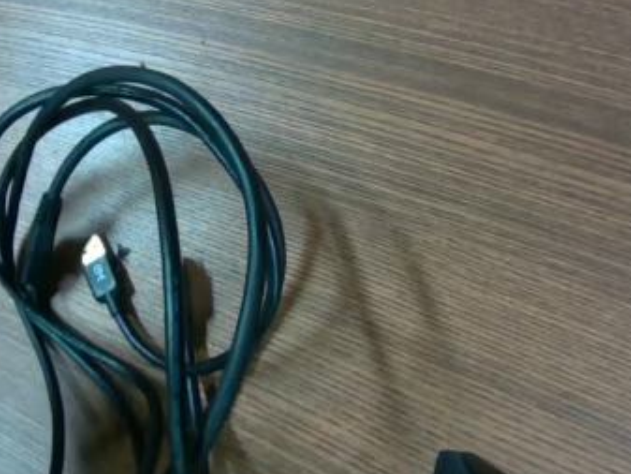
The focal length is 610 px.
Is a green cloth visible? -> No.
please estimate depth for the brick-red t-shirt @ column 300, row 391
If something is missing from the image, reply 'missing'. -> missing
